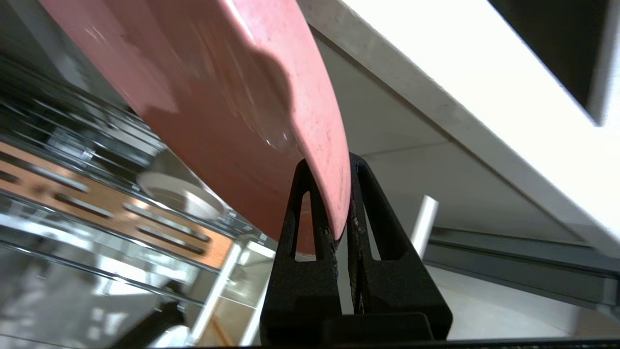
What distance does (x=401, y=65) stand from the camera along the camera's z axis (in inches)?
10.24

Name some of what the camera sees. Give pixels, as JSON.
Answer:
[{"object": "plate", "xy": [232, 111]}]

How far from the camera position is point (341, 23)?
0.236 m
